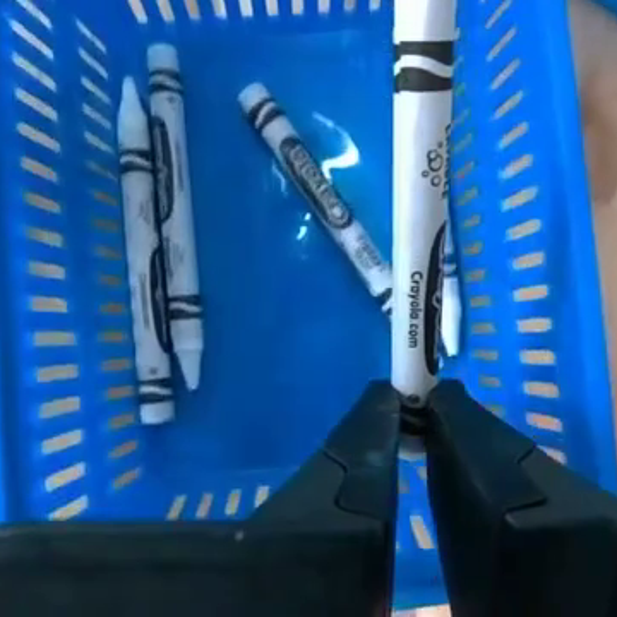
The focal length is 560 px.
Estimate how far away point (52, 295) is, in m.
0.11
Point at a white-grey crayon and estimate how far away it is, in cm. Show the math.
Position in the image: (167, 88)
Opposite edges: (160, 44), (191, 389)
Size in the image = √((191 − 160)² + (389 − 44)²) = 346 px
Real size ≈ 9.5 cm
Distance from the camera = focal length × real size / size in the image = 560 × 9.5 / 346 = 15.4 cm
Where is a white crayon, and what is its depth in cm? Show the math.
Position in the image: (136, 155)
Opposite edges: (130, 79), (159, 422)
Size in the image = √((159 − 130)² + (422 − 79)²) = 344 px
Real size ≈ 9.3 cm
Distance from the camera = focal length × real size / size in the image = 560 × 9.3 / 344 = 15.1 cm
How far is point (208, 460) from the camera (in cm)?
15.1
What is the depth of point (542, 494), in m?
0.06
